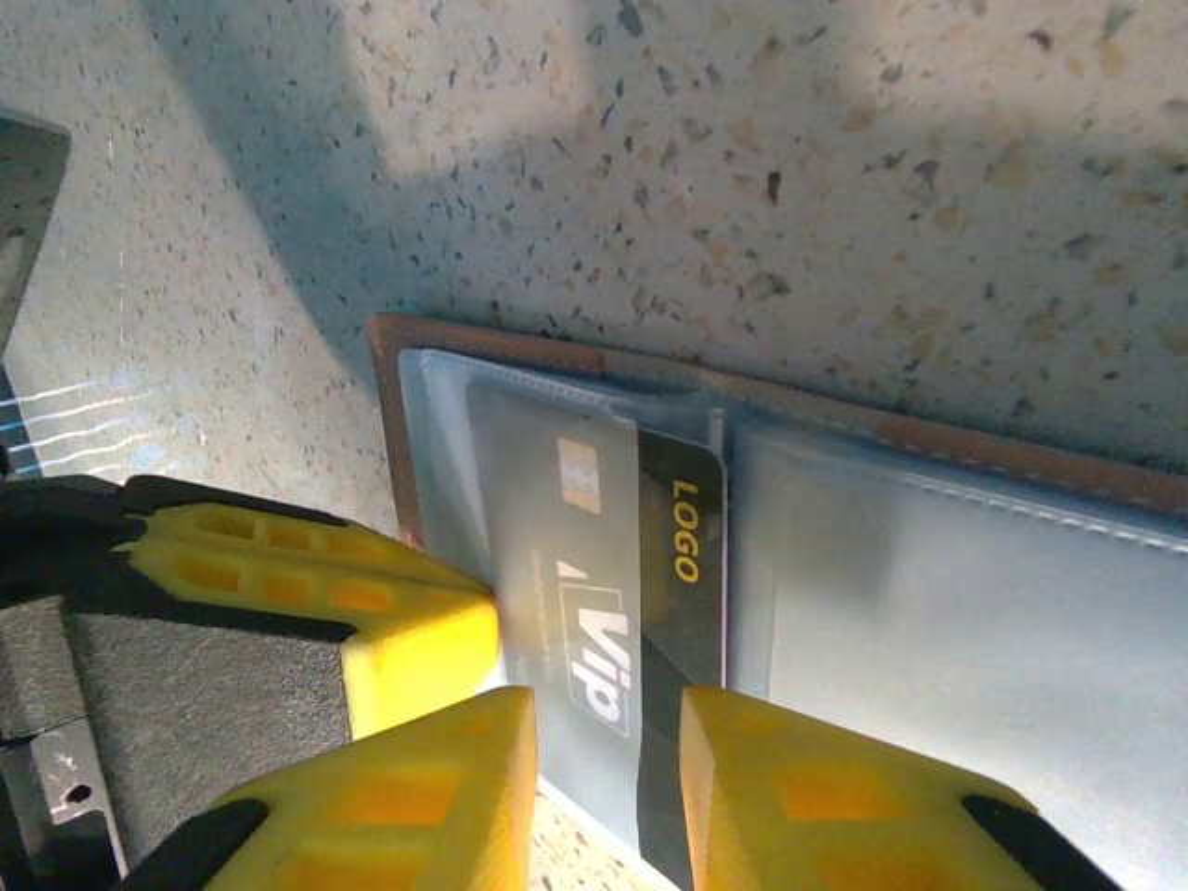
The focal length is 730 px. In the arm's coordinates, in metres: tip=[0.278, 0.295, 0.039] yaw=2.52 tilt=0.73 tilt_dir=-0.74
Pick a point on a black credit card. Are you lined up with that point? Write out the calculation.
Black credit card: pixel (678, 557)
Going straight down, the gripper lands at: (706, 642)
Offset right in the picture ≈ -0.005 m
Offset up in the picture ≈ 0.012 m
Picture right, in the arm's axes = (cos(yaw), sin(yaw)) = (cos(2.52), sin(2.52)) = (-0.813, 0.582)
Picture up, in the arm's axes = (-sin(yaw), cos(yaw)) = (-0.582, -0.813)
Move = offset right × picture right + offset up × picture up = -0.005 × (-0.813, 0.582) + 0.012 × (-0.582, -0.813) = (-0.003, -0.013) m
Goal = tip + move = (0.278, 0.295) + (-0.003, -0.013) = (0.275, 0.282) m
Length of the move = √((-0.003)² + (-0.013)²) = 0.013 m
Lined up (within 0.02 m)? 0.013 < 0.02, so yes
